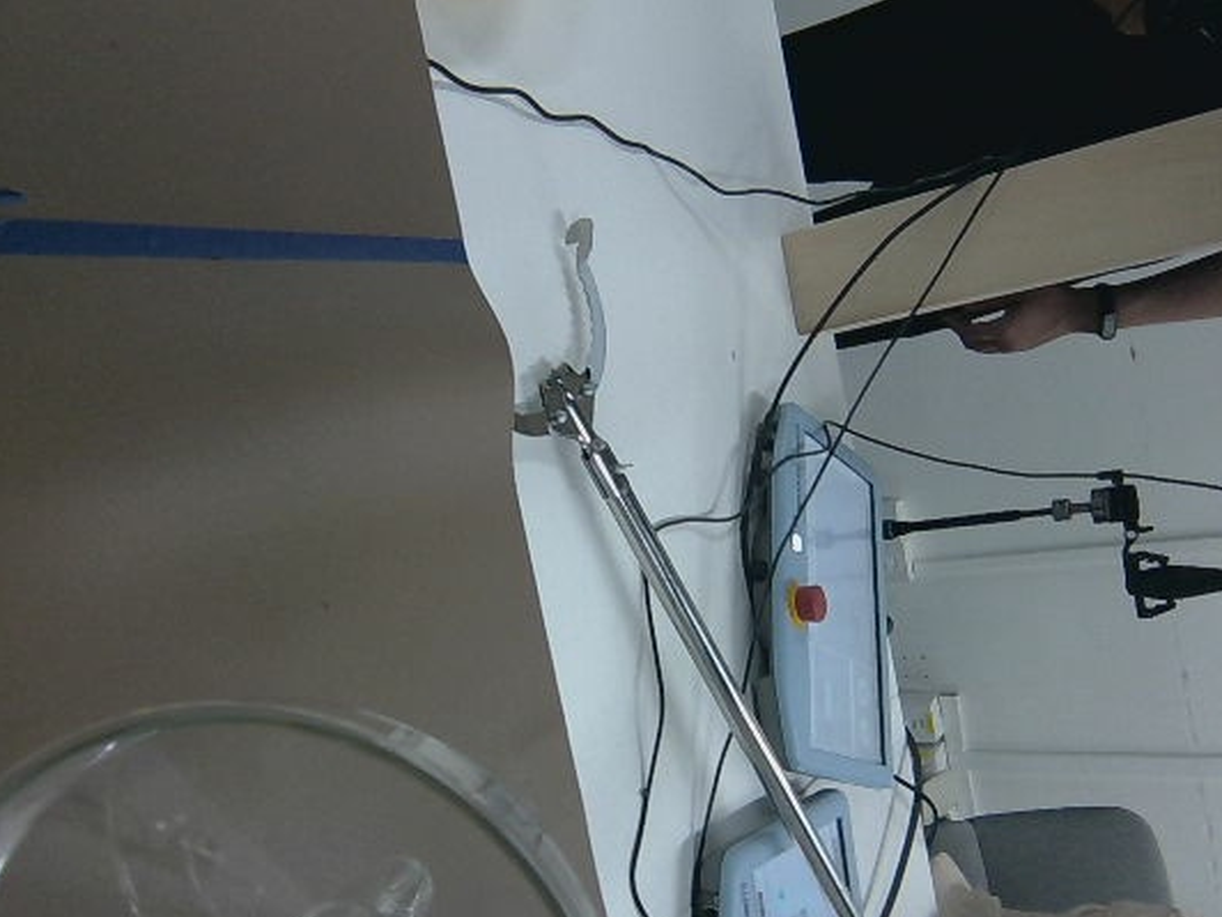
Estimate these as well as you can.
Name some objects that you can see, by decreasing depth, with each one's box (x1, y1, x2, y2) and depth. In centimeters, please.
1. gray chair: [930, 807, 1171, 912]; 156.9 cm
2. black wristwatch: [1093, 283, 1119, 340]; 128.2 cm

